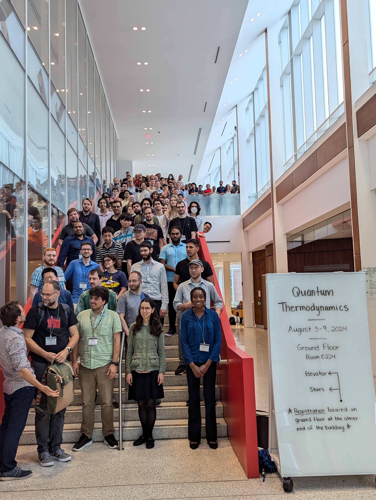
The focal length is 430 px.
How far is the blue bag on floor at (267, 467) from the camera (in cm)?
373.0
